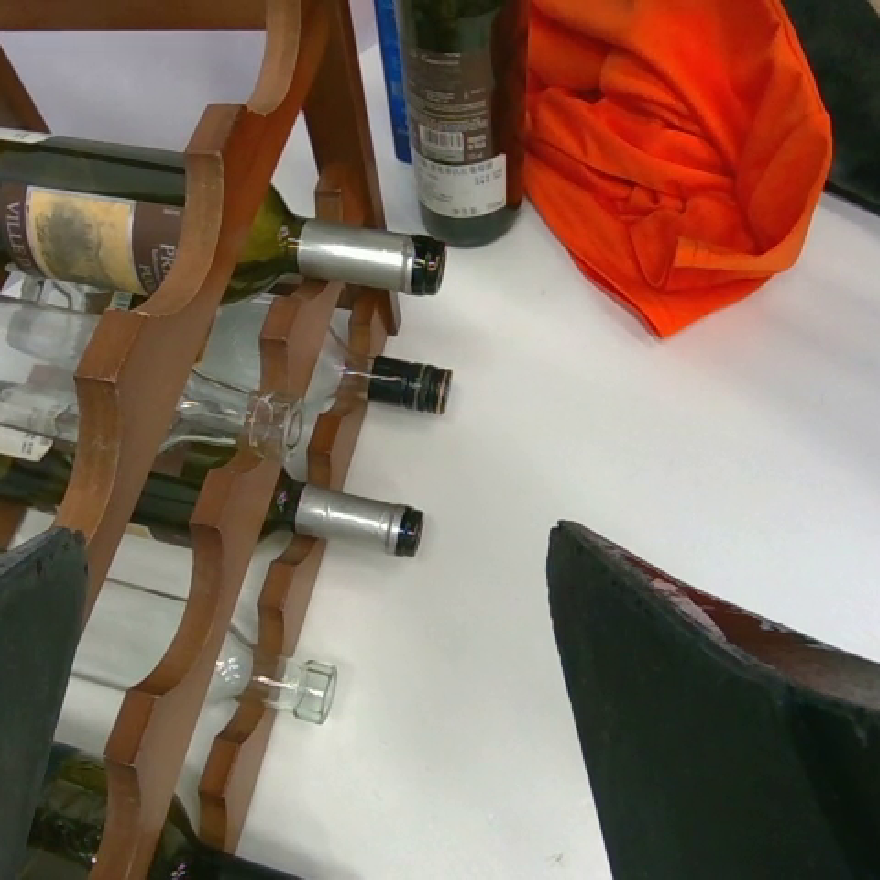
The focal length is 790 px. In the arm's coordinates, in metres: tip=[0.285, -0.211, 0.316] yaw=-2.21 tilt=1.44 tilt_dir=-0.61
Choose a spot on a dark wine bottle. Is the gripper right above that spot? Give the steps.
Dark wine bottle: pixel (459, 118)
Where the gripper would land: (440, 788)
Gap right in the image ≈ 0.050 m
Gap up in the image ≈ 0.348 m
Image right, in the arm's axes = (cos(yaw), sin(yaw)) = (cos(-2.21), sin(-2.21)) = (-0.597, -0.803)
Image up, in the arm's axes = (-sin(yaw), cos(yaw)) = (0.803, -0.597)
Move = gap right * image right + gap up * image up = 0.050 * (-0.597, -0.803) + 0.348 * (0.803, -0.597) = (0.250, -0.248) m
Goal = tip + move = (0.285, -0.211) + (0.250, -0.248) = (0.535, -0.459) m
Length of the move = sqrt(0.250^2 + (-0.248)^2) = 0.352 m
Lined up (within 0.02 m)? 0.352 >= 0.02, so no
